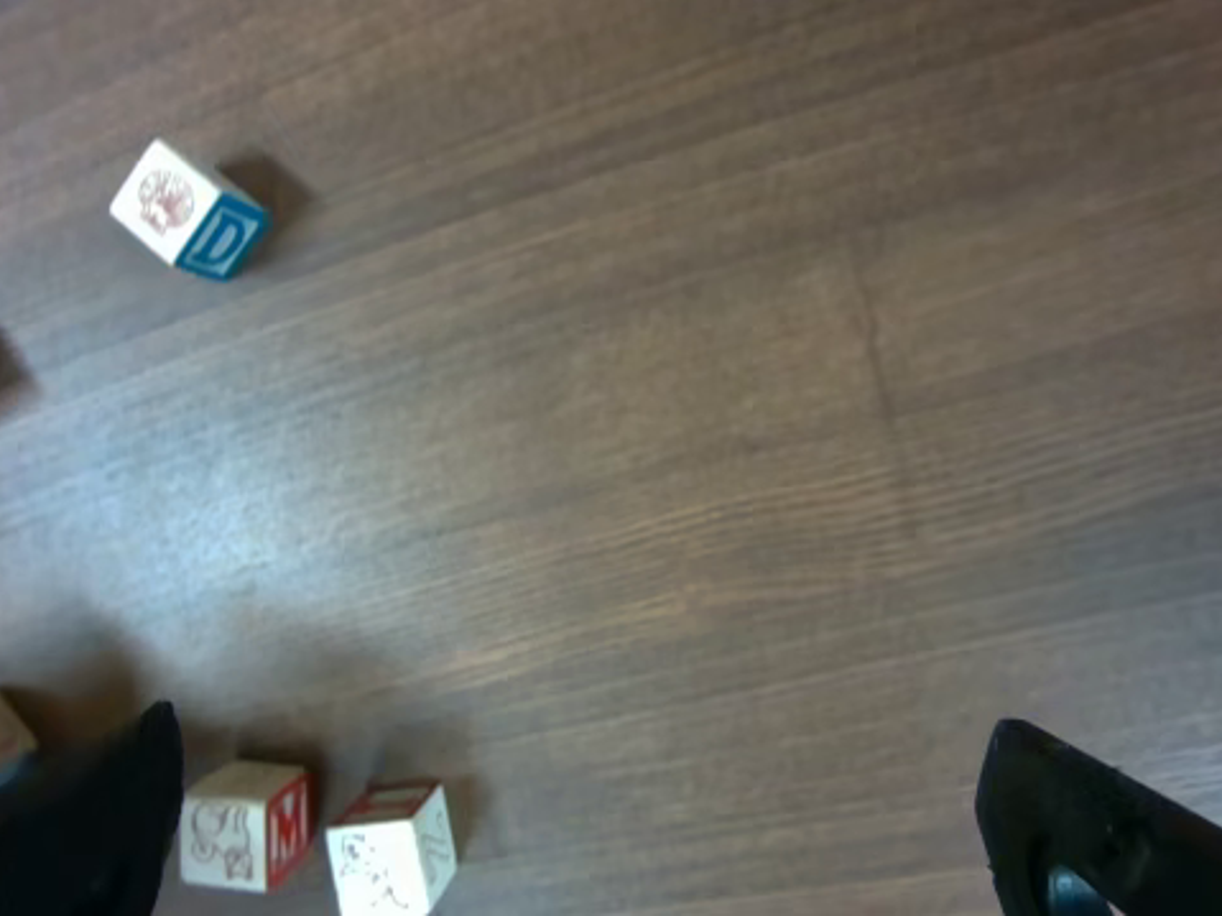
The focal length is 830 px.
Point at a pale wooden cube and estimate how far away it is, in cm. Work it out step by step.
Position in the image: (394, 861)
Edge pixels: (330, 849), (455, 849)
Size in pixels = 455 - 330 = 125 px
Real size ~ 4.1 cm
Distance from the camera = focal length * real size / size in pixels = 830 * 4.1 / 125 = 27.2 cm
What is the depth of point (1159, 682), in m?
0.246
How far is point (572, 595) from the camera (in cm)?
27.5
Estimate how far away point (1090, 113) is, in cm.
24.8
